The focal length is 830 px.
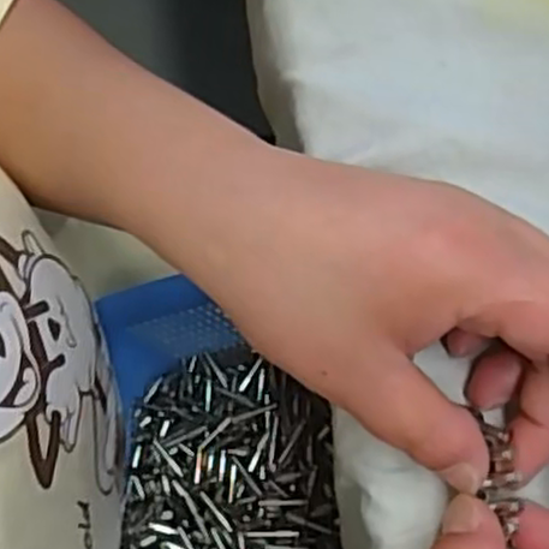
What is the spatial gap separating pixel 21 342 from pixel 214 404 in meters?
0.188

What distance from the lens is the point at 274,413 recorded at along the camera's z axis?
41.4cm

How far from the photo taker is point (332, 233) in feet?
0.700

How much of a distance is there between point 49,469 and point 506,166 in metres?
0.171

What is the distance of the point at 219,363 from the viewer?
43.9cm

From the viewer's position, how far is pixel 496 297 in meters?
0.203

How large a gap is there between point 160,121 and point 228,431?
0.202 m

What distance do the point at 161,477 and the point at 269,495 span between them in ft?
0.194

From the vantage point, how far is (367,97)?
0.282 meters

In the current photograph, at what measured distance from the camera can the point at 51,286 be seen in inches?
10.86

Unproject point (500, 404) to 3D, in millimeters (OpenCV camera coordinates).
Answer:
(68, 39, 246)

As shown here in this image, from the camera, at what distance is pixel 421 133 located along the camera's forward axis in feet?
0.901

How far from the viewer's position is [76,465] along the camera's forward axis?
0.276 meters

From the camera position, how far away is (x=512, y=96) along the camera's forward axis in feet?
0.916

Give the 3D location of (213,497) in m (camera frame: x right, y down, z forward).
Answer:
(-0.026, 0.103, 0.404)

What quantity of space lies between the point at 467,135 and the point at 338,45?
0.058m

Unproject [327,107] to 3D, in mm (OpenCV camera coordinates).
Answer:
(19, -58, 285)
